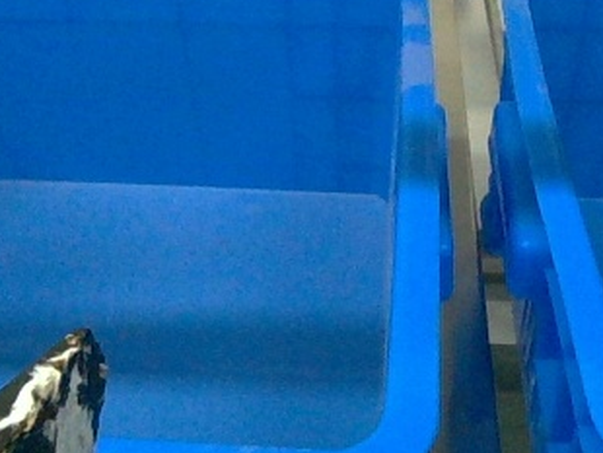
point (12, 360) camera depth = 45 centimetres.
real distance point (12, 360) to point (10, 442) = 40 centimetres.
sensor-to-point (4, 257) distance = 51 centimetres.
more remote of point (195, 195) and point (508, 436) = Point (195, 195).
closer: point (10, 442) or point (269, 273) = Point (10, 442).
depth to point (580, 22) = 44 centimetres.
